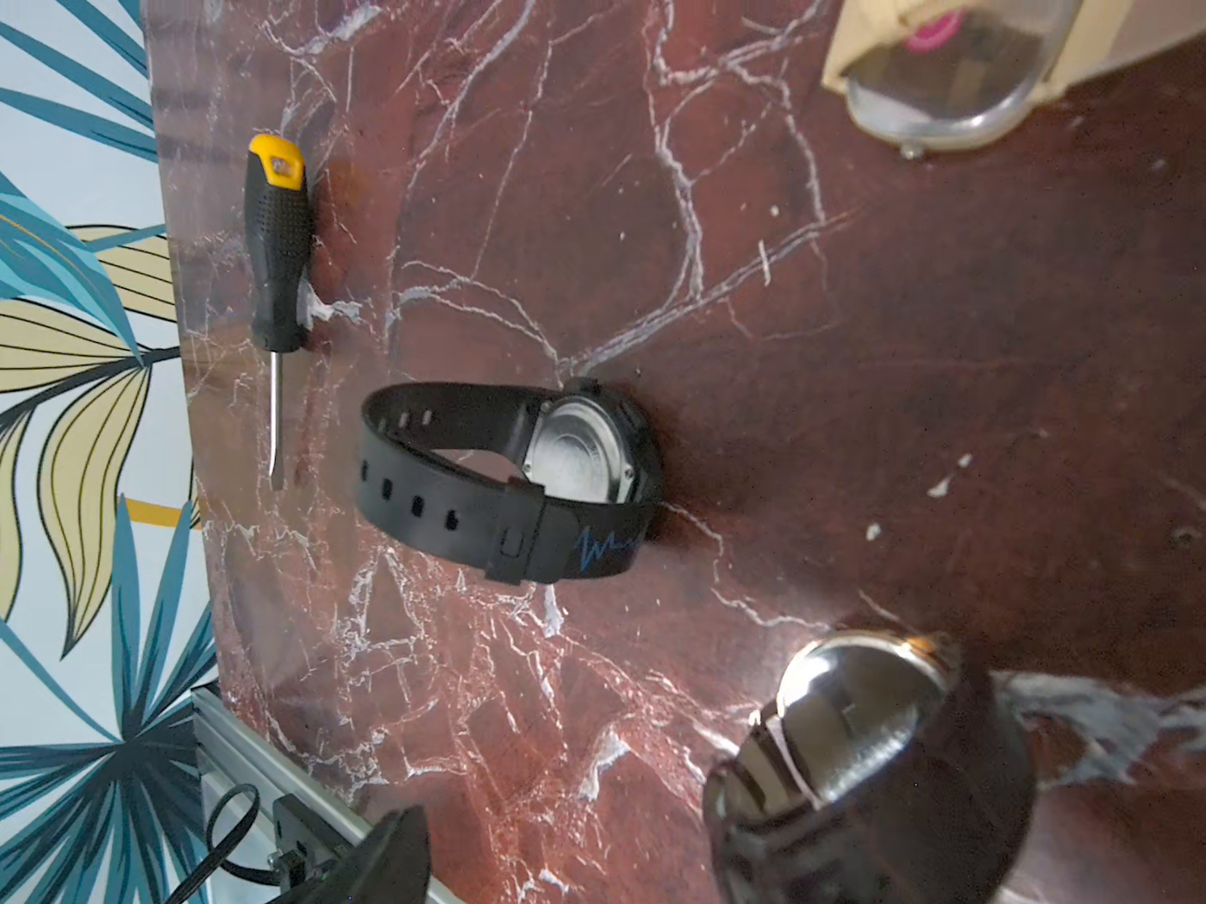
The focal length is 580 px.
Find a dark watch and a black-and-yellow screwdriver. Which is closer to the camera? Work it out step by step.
Dark watch: at (548, 526), depth: about 12.4 cm
Black-and-yellow screwdriver: at (278, 206), depth: about 25.5 cm
Comparison: 12.4 < 25.5
Closer to the camera: dark watch
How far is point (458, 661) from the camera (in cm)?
23.2
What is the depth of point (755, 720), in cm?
14.6
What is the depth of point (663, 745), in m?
0.167
